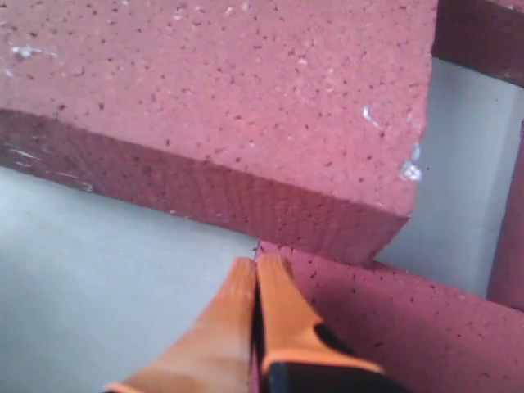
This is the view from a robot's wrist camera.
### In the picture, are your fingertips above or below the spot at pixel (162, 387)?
above

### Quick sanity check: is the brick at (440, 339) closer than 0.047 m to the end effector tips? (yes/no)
no

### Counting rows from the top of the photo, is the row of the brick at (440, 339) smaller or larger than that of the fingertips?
larger

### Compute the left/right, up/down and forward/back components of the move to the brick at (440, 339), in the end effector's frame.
0.066 m to the right; 0.034 m down; 0.015 m forward

